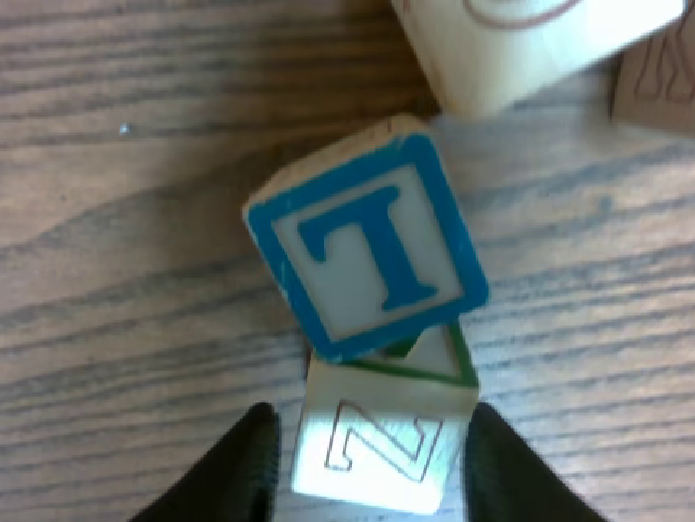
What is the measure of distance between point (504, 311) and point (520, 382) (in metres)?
0.020

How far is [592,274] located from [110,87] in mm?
108

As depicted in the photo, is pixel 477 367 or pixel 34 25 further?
pixel 477 367

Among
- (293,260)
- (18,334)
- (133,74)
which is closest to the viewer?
(293,260)

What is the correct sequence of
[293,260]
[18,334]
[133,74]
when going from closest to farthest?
[293,260], [133,74], [18,334]

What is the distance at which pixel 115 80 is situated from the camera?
0.094 metres

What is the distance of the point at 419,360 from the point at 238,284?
4.7 centimetres

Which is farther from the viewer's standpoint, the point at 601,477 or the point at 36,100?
the point at 601,477

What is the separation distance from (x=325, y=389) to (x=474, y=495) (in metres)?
0.029

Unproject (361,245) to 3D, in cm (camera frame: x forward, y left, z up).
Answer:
(7.0, -0.2, 0.2)

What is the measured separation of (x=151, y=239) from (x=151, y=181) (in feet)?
0.043

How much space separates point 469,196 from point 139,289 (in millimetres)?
77

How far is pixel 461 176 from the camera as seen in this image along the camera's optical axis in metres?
0.096

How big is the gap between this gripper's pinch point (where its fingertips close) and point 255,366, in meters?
0.034

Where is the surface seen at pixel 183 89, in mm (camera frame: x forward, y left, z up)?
(94, 32, 34)

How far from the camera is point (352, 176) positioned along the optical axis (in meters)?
0.067

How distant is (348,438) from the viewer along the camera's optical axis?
0.084 metres

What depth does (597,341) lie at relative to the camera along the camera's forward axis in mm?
108

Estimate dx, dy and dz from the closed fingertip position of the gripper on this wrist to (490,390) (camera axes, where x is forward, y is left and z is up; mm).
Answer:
(19, -33, 2)

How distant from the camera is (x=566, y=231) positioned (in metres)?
0.099

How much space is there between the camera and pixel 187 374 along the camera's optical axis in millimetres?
118

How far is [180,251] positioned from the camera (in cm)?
10.6

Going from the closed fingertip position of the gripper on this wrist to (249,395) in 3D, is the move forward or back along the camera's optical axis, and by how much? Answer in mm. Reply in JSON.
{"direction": "forward", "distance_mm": 24}

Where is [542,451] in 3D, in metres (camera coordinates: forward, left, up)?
(0.121, -0.051, -0.050)

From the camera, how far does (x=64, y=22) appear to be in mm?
90

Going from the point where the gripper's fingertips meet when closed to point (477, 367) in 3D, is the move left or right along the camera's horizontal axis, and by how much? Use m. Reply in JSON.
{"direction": "right", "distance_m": 0.029}
